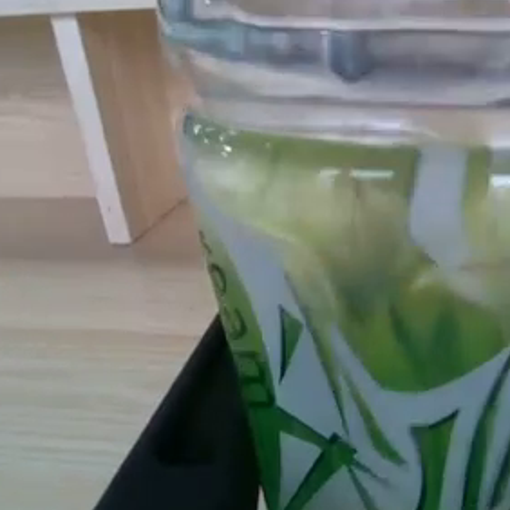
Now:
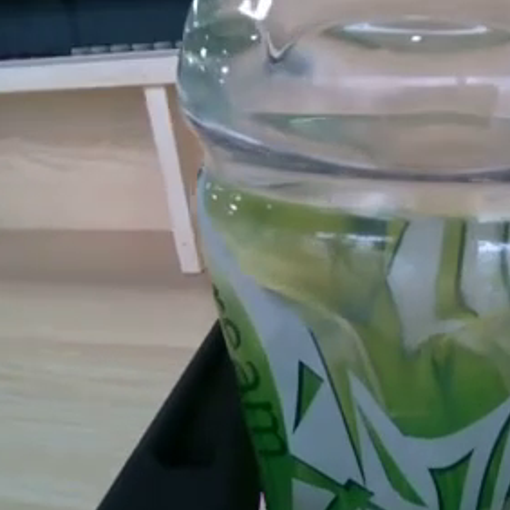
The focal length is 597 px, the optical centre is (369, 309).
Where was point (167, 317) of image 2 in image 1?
[90, 295]
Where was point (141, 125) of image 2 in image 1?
[55, 70]
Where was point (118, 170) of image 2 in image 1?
[32, 127]
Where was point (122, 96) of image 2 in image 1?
[33, 33]
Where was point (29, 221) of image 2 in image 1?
out of view
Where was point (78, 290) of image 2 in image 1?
out of view
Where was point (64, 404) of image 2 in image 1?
out of view
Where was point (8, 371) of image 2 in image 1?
out of view
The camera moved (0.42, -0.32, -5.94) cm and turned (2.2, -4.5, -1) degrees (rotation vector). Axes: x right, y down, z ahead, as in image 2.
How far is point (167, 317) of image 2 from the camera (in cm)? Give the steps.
Same point in image 1: (90, 295)
Lens distortion: small
With the camera's turn undone = (90, 295) rotated by (-2.2, 4.5, 1) degrees = (145, 314)
Disparity in x = 145 - 167 = -22 px
Pixels from centre = 145 - 369 = -224 px
Depth = (focal length × move right - pixels from centre × move ahead) / disparity = (597 × 0.42 - (-224) × (-5.94)) / (-22) = (250.74 - 1330.56) / (-22) = -1079.82 / (-22) = 49.1 cm
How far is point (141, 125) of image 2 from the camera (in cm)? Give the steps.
Same point in image 1: (55, 70)
Lens distortion: small
With the camera's turn undone = (55, 70) rotated by (-2.2, 4.5, 1) degrees = (120, 100)
Disparity in y = 100 - 125 = -25 px
Pixels from centre = 100 - 309 = -209 px
Depth = (focal length × move down - pixels from centre × move ahead) / disparity = (597 × (-0.32) - (-209) × (-5.94)) / (-25) = (-191.04 - 1241.46) / (-25) = -1432.5 / (-25) = 57.3 cm
